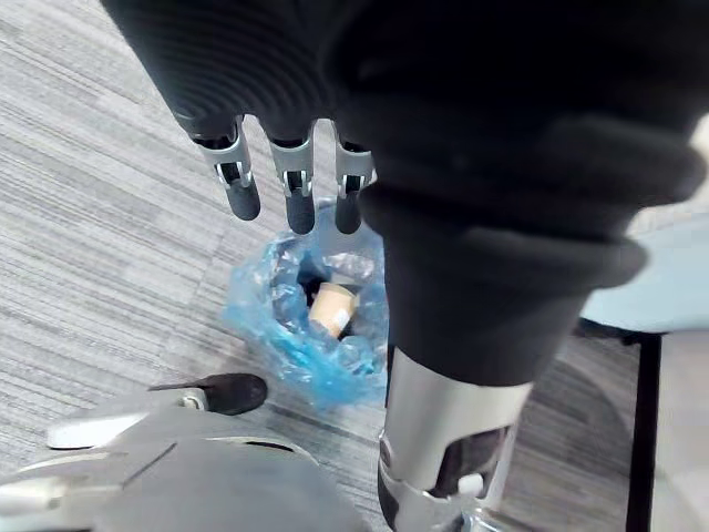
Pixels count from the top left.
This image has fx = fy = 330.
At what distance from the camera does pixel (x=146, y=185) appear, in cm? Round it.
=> 57 cm.
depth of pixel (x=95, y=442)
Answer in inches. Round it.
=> 10 in.
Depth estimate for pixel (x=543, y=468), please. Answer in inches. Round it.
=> 29 in.
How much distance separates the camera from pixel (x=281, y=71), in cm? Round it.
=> 6 cm.
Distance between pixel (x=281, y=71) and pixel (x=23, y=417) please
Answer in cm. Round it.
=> 64 cm.
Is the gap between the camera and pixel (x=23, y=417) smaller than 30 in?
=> Yes.
